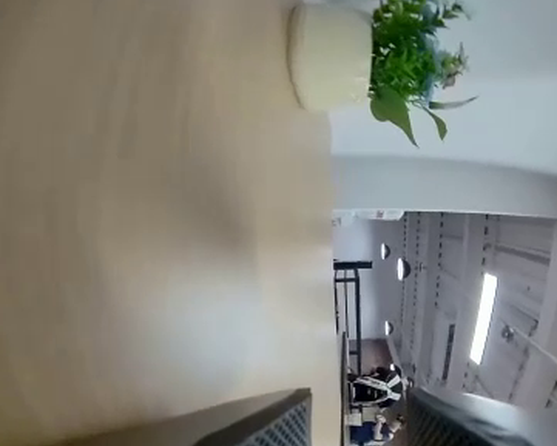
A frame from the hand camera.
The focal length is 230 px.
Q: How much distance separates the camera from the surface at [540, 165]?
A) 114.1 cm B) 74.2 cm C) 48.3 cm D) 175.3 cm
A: B)
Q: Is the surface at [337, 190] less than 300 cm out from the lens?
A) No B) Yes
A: B)
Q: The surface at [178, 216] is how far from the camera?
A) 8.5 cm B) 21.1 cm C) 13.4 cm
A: A)
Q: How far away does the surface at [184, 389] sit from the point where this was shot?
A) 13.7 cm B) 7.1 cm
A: B)
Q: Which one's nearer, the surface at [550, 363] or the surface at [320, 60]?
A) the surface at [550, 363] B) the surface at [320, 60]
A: B)
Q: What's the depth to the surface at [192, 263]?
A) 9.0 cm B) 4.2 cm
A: A)
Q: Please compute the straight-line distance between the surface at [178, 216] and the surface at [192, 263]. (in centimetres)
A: 1.8 cm
